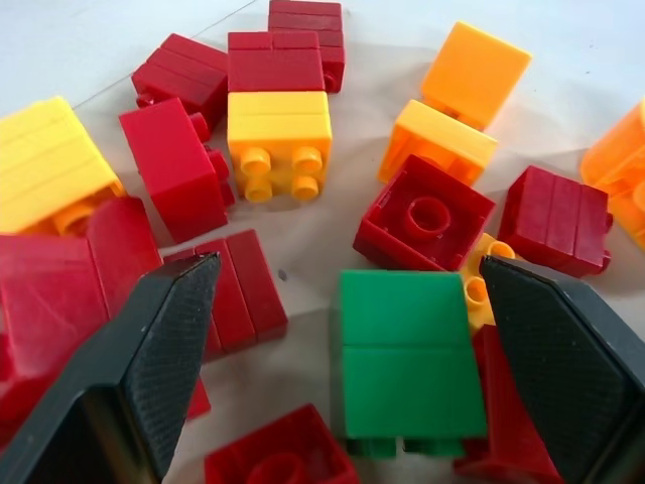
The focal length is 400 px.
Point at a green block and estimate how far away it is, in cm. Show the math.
Pixel: (404, 367)
Edges: (408, 272), (408, 446)
Apparent size = 446 − 272 = 174 px
True size ≈ 4.2 cm
Distance = focal length × true size ÷ apparent size = 400 × 4.2 ÷ 174 = 9.7 cm
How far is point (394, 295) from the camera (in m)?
0.102
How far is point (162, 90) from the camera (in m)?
0.153
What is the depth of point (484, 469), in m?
0.091
